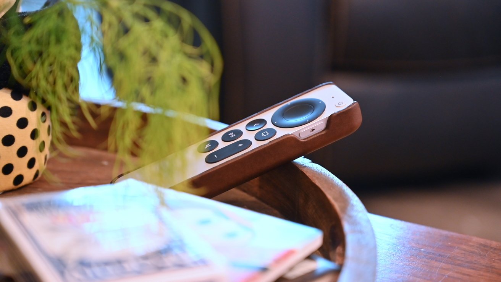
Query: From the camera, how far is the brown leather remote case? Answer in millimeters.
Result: 363 millimetres.
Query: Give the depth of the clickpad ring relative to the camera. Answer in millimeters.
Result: 386 millimetres.
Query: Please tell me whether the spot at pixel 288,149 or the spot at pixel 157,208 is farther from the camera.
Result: The spot at pixel 288,149.
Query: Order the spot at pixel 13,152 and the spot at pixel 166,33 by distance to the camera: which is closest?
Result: The spot at pixel 166,33.
